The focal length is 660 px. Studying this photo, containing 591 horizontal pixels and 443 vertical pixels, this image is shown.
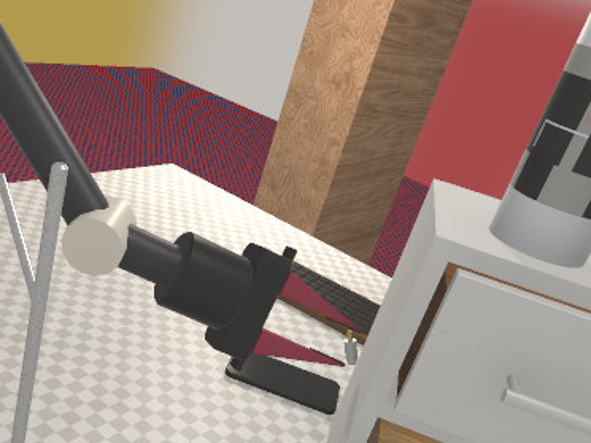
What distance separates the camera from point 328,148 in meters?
2.170

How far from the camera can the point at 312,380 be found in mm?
840

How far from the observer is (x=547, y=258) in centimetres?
52.2

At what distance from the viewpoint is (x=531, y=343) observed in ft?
1.652

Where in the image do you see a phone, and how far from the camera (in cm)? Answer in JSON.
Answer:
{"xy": [288, 381], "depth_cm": 82.0}

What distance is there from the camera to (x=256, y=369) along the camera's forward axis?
82.3 cm

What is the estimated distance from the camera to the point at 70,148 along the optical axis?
1.784ft

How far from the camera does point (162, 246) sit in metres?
0.567

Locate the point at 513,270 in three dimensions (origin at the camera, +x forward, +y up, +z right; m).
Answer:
(0.502, -0.037, 0.158)

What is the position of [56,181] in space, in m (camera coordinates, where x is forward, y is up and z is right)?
(0.327, 0.021, -0.122)

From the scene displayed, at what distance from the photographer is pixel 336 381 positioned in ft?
2.803
